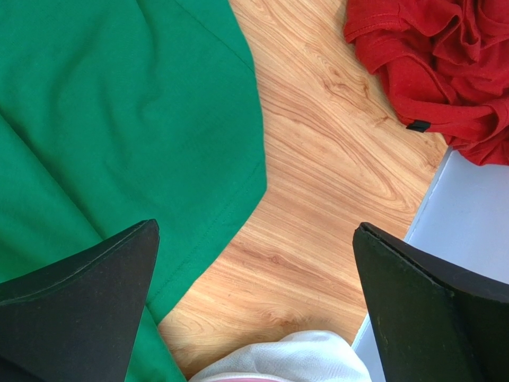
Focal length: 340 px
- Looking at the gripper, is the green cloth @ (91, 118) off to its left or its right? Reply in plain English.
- The side of the gripper that the green cloth @ (91, 118) is on is the left.
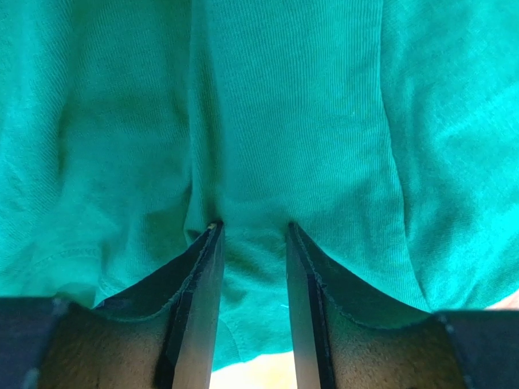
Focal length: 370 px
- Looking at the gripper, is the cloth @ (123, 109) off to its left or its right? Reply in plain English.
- The side of the gripper that the cloth @ (123, 109) is on is the left.
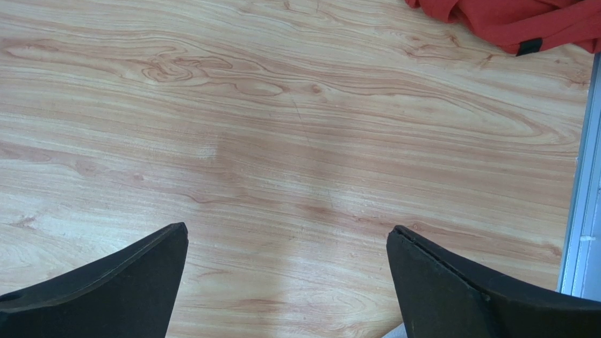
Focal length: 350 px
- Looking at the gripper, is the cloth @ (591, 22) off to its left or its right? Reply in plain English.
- The side of the gripper that the cloth @ (591, 22) is on is the right.
